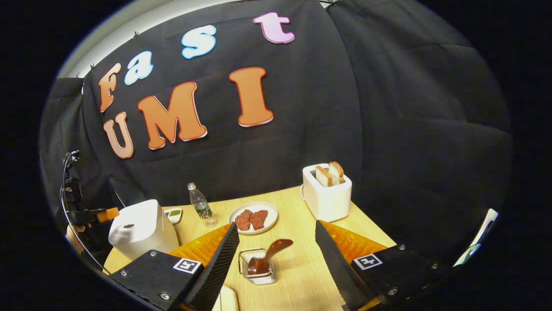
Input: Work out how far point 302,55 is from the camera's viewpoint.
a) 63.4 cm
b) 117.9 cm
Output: a
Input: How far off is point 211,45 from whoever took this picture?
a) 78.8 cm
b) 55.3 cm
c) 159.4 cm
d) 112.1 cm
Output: b
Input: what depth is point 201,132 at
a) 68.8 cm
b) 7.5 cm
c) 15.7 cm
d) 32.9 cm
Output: a
